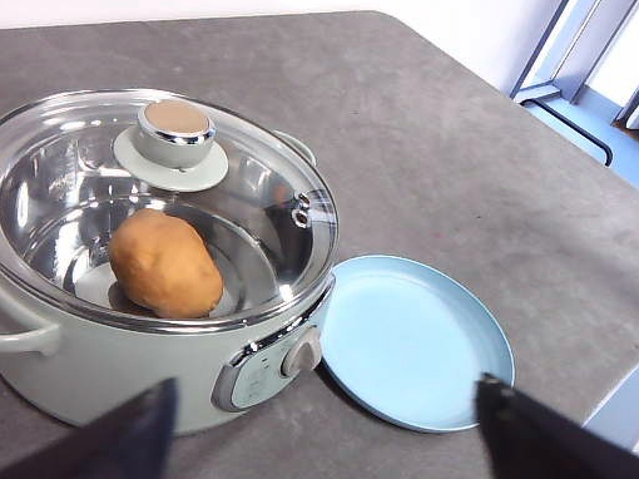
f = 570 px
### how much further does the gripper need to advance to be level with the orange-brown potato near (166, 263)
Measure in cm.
24.9 centimeters

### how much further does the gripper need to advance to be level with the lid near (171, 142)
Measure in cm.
23.0 centimeters

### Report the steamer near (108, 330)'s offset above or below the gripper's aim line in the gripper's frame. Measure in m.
0.062 meters down

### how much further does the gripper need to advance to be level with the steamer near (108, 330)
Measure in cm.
16.5 centimeters

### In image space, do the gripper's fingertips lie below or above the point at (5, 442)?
above

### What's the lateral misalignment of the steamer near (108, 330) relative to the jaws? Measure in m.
0.119 meters to the left

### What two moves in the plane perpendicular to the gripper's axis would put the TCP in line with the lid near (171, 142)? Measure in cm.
9.3 centimeters to the left / 2.9 centimeters up

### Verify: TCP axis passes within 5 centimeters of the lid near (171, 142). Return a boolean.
false

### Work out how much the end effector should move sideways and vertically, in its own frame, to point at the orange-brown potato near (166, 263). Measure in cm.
11.0 centimeters to the left / 5.3 centimeters down

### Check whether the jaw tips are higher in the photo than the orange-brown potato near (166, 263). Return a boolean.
false

